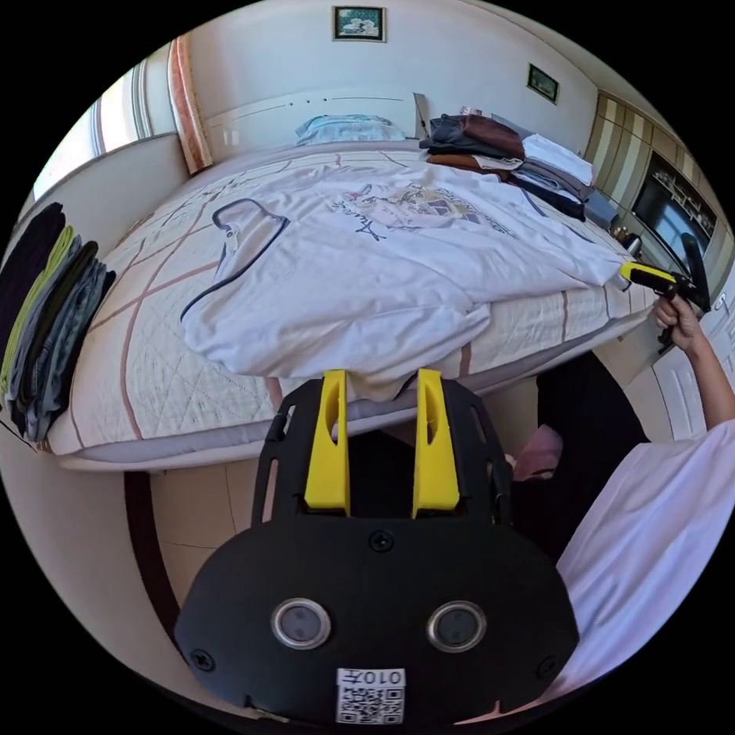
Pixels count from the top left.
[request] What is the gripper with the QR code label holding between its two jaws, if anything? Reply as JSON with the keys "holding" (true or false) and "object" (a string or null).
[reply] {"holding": false, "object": null}
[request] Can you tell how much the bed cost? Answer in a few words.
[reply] Can't tell from the photo.
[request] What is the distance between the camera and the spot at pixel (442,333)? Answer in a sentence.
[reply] The spot at pixel (442,333) appears at a camera distance of 18.2 cm.
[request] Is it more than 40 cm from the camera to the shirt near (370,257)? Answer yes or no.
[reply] No
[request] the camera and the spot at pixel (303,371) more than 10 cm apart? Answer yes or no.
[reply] Yes
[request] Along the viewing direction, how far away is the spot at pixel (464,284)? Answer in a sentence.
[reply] Measured from the camera, the spot at pixel (464,284) is 17.7 cm away.
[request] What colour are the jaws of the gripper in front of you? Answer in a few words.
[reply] Bright yellow.
